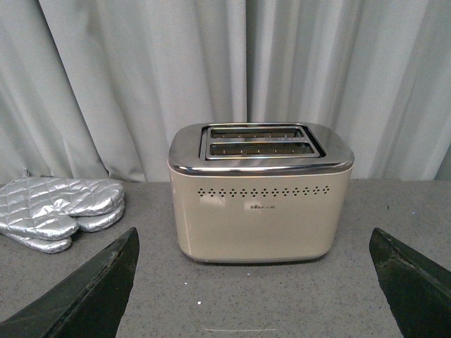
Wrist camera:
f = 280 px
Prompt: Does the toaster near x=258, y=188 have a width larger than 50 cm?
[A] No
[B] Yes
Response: [A]

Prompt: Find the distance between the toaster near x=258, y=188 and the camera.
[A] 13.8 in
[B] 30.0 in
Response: [A]

